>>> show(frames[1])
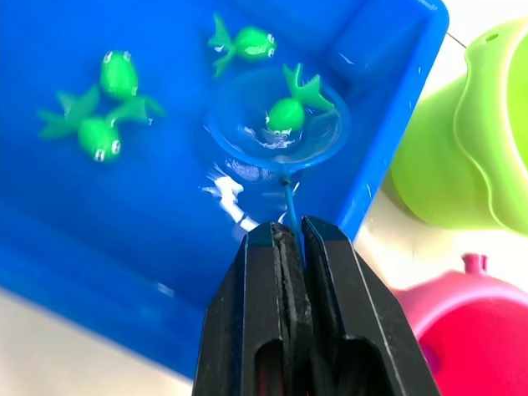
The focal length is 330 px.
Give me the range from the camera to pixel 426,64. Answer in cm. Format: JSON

{"value_cm": 15.3}

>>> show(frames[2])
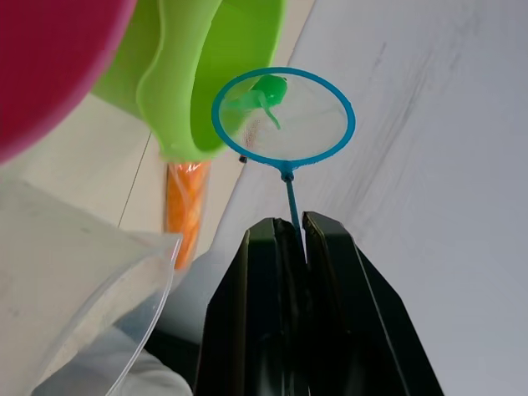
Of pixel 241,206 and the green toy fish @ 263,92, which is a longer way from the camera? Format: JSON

{"value": "pixel 241,206"}

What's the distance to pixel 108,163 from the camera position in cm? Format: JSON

{"value_cm": 24.5}

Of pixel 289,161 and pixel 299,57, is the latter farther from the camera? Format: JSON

{"value": true}

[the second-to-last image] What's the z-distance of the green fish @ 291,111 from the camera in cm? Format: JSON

{"value_cm": 17.1}

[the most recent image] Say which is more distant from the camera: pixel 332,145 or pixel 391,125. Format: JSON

{"value": "pixel 391,125"}

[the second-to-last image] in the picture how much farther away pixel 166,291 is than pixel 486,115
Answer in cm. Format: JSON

{"value_cm": 2.5}

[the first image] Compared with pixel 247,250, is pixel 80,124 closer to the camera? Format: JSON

{"value": false}

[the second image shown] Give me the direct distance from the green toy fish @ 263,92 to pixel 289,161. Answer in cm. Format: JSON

{"value_cm": 4.7}

